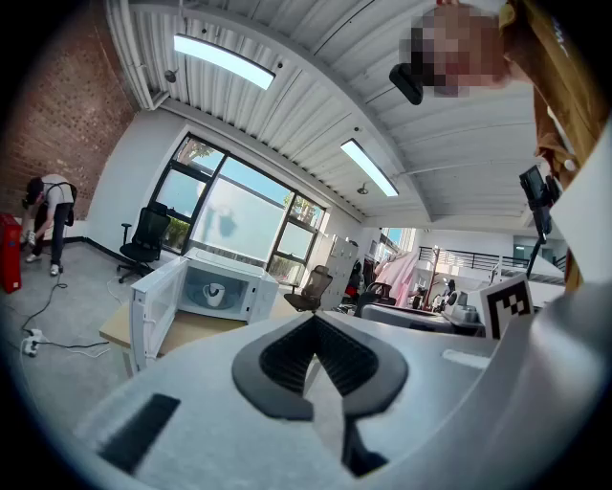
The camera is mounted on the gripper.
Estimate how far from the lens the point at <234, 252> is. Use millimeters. About 2641 millimeters.
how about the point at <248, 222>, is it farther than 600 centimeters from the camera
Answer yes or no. No.
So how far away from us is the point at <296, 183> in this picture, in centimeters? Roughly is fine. About 288 centimeters.
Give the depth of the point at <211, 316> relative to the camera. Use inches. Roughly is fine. About 22 inches.
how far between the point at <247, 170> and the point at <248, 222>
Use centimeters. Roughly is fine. About 105 centimeters.
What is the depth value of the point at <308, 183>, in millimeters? About 2903 millimeters.
